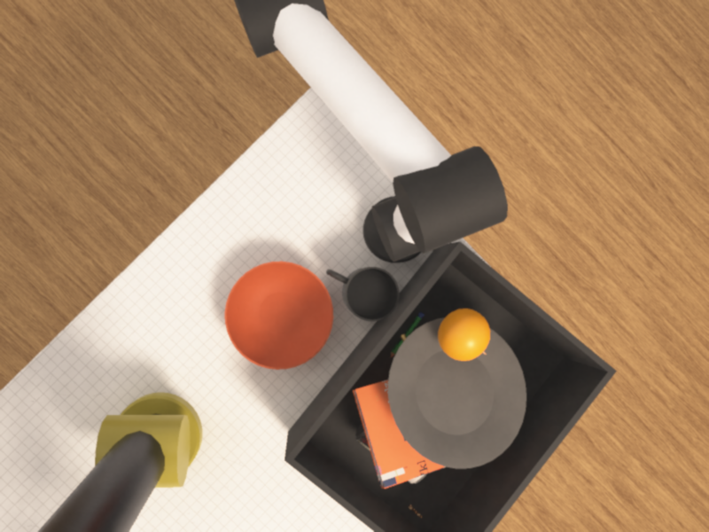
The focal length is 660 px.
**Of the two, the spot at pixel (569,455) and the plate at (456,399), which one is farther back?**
spot at pixel (569,455)

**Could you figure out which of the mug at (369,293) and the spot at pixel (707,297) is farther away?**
spot at pixel (707,297)

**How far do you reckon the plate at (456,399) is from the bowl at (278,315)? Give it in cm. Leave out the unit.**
32.1

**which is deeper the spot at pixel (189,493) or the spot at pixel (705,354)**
spot at pixel (705,354)

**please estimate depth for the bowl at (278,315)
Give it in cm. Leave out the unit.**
109.9

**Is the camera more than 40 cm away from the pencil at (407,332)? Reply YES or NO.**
YES

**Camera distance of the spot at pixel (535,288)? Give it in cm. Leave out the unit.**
210.0

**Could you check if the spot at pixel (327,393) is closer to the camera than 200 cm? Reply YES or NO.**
YES

